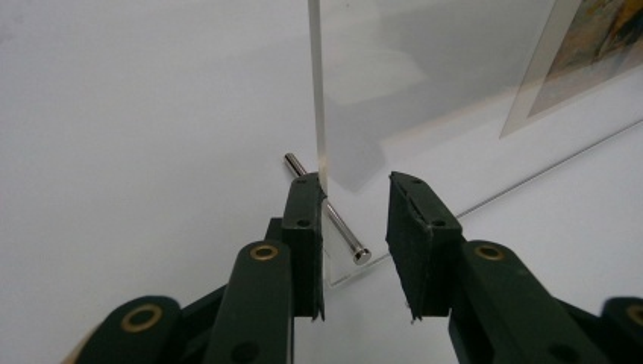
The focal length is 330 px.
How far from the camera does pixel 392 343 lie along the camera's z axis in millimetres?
129

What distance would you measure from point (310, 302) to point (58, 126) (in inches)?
7.16

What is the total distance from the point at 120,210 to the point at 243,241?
0.061 metres

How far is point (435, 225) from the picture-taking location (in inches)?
3.14

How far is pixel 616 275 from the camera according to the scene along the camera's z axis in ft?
0.497

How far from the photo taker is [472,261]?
70 millimetres

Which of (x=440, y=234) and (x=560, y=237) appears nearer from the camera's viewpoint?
(x=440, y=234)

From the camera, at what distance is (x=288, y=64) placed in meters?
0.221

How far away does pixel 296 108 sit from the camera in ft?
0.650

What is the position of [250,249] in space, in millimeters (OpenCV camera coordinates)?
(-16, 15, 75)

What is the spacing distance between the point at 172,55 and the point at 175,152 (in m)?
0.084

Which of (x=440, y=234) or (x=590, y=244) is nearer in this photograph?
(x=440, y=234)

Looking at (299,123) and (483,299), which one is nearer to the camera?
(483,299)

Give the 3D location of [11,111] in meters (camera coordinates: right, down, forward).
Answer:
(-0.174, -0.040, 0.183)

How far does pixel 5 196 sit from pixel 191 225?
0.090 metres

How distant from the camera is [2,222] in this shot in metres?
0.148

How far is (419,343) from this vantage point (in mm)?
129

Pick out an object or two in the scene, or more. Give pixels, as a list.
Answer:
- metal pin [326,208]
